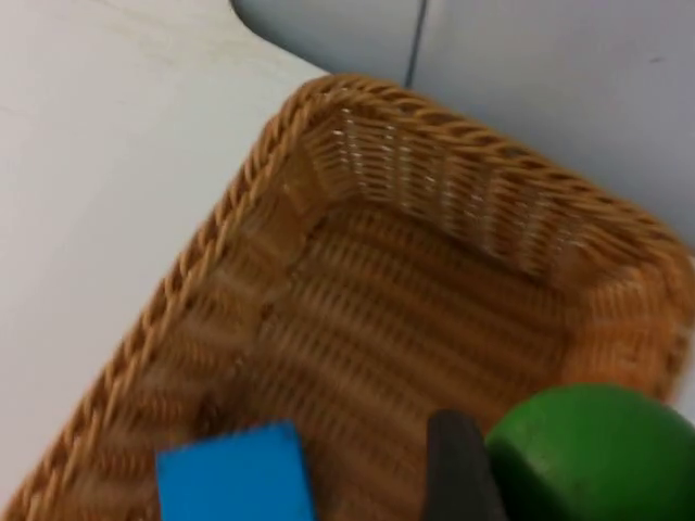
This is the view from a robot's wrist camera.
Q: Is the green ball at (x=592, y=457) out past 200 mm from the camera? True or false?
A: false
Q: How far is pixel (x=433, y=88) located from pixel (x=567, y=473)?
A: about 312 mm
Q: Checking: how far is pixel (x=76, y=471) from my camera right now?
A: about 240 mm
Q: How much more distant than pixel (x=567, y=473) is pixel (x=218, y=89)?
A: about 258 mm
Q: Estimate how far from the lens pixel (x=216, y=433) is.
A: about 292 mm
